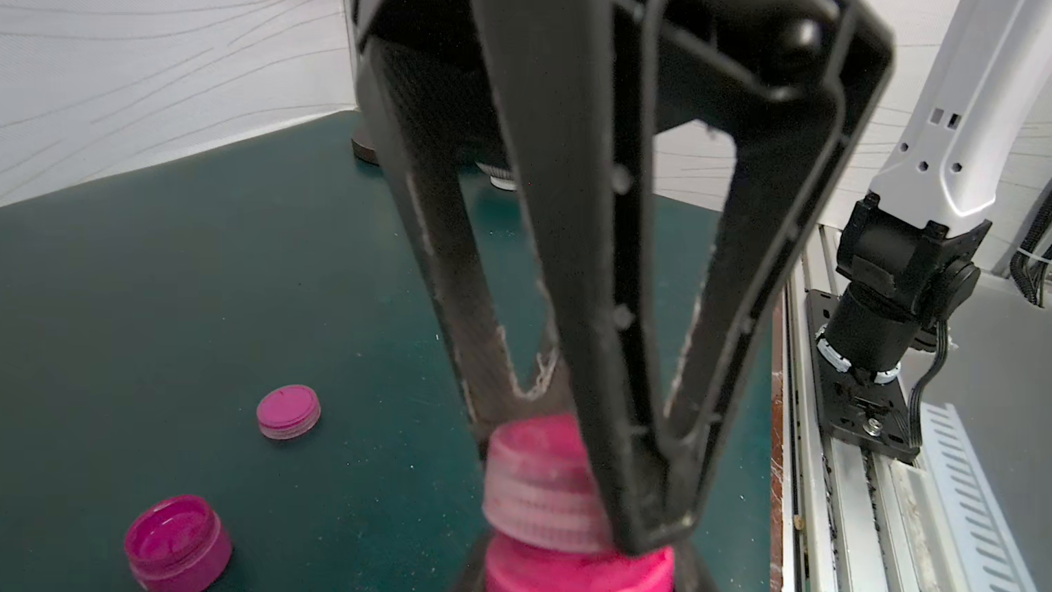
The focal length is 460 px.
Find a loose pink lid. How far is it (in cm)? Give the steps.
Pixel: (288, 410)
Edges: (282, 387), (295, 438)
Apparent span = sqrt((295 - 282)^2 + (438 - 387)^2) = 53 px
Actual span: about 3.4 cm
Depth = focal length * actual span / apparent span = 460 * 3.4 / 53 = 29.5 cm
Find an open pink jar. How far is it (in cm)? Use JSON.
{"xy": [178, 546], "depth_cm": 20.9}
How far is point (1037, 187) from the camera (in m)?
0.558
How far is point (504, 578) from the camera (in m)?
0.072
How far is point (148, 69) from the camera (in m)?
0.513
